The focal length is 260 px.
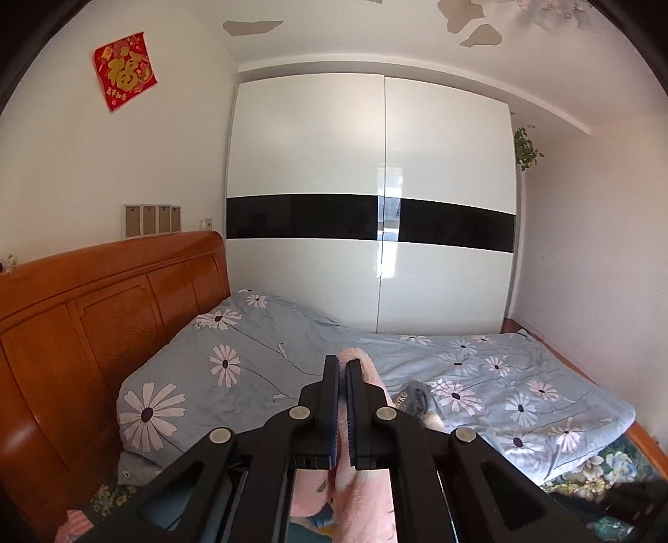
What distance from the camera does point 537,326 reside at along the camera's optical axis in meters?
2.46

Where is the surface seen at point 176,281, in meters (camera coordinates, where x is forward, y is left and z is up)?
(0.940, 0.697, 0.049)

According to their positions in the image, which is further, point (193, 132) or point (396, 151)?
point (396, 151)

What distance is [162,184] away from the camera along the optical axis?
0.93 meters

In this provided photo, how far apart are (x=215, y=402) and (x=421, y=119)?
1911 millimetres

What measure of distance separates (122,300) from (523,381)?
1653 mm

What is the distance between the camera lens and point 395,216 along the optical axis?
5.157 ft

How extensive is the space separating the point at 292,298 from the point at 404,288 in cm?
76.4

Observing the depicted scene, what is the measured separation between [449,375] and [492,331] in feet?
3.27

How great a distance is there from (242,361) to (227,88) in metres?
1.82

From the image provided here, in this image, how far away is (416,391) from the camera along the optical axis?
92.1 cm

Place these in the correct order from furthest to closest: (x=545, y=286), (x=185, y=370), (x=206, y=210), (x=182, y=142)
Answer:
(x=545, y=286)
(x=206, y=210)
(x=182, y=142)
(x=185, y=370)

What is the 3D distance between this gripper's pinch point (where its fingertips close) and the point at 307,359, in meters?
1.07

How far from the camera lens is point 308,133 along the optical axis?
144.5cm

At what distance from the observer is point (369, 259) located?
1.65m

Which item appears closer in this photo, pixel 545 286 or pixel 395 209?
pixel 395 209

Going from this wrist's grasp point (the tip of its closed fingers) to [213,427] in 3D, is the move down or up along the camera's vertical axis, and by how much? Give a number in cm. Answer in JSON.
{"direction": "down", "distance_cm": 34.1}

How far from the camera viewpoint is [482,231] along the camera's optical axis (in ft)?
5.13

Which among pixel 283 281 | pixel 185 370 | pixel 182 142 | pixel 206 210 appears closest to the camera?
pixel 185 370

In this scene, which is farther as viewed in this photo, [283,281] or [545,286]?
[545,286]

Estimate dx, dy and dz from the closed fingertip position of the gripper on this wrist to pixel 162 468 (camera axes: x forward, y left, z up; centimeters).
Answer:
(31.6, 48.0, -44.5)

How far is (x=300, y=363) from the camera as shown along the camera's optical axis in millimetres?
1105

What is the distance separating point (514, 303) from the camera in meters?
2.98

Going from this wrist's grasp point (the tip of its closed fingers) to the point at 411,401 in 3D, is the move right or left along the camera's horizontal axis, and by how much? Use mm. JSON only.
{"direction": "right", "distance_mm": 271}

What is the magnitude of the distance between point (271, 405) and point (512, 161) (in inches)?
84.60

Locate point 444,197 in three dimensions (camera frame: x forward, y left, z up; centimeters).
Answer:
(152.1, -70.2, 63.8)

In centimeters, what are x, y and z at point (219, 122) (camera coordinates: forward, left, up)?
(131.2, 81.0, 115.9)
